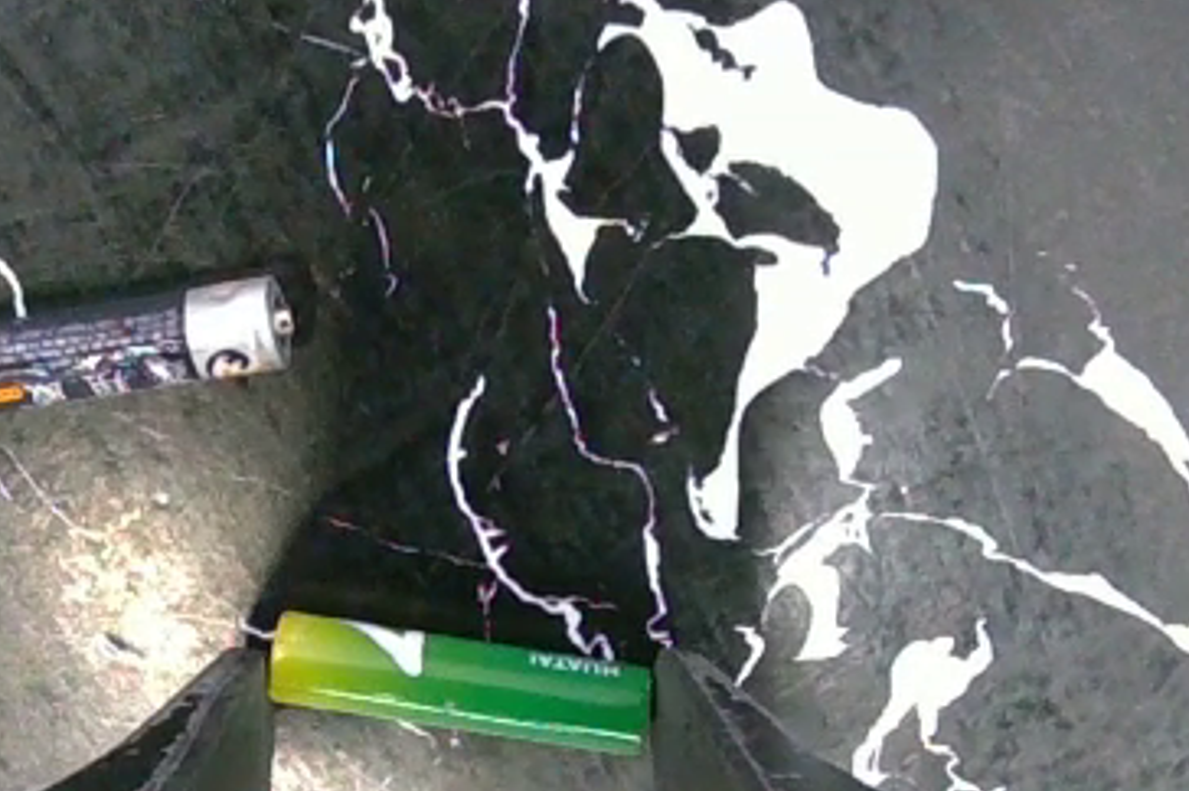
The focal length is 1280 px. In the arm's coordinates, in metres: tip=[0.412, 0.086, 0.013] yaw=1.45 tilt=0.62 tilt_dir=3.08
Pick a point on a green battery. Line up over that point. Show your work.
Green battery: pixel (357, 668)
Spot straight below the gripper: (467, 693)
Offset right in the picture ≈ -0.013 m
Offset up in the picture ≈ 0.005 m
Picture right, in the arm's axes = (cos(yaw), sin(yaw)) = (cos(1.45), sin(1.45)) = (0.121, 0.993)
Picture up, in the arm's axes = (-sin(yaw), cos(yaw)) = (-0.993, 0.121)
Move = offset right · picture right + offset up · picture up = -0.013 · (0.121, 0.993) + 0.005 · (-0.993, 0.121) = (-0.007, -0.012) m
New position = tip + move = (0.412, 0.086) + (-0.007, -0.012) = (0.405, 0.074) m
Length of the move = √((-0.007)² + (-0.012)²) = 0.014 m
Lined up before moving (within 0.02 m)? 0.014 < 0.02, so yes
